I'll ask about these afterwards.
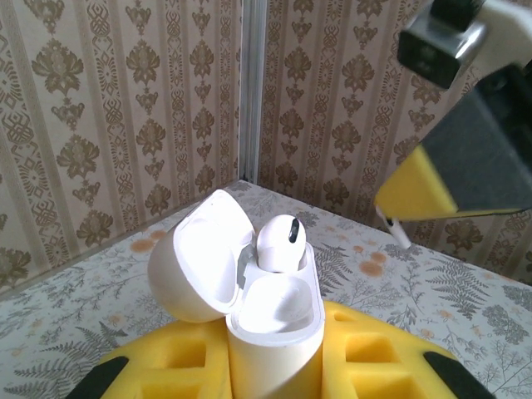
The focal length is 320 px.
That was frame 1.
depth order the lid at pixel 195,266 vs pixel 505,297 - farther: pixel 505,297
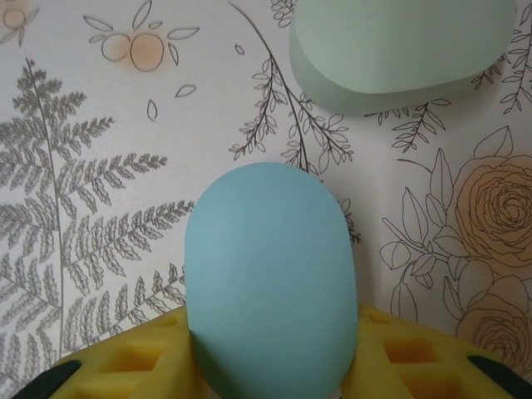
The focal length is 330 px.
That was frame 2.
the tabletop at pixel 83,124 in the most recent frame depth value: 10.1 centimeters
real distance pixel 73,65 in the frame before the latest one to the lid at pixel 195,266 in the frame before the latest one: 53.4 centimeters
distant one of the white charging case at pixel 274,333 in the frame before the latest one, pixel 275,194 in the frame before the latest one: pixel 275,194 in the frame before the latest one
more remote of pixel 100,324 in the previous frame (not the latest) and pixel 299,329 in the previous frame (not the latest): pixel 100,324 in the previous frame (not the latest)
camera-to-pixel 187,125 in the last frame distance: 10.3 centimeters
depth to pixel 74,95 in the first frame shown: 48.5 centimeters
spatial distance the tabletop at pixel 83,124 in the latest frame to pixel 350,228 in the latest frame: 9.0 centimeters
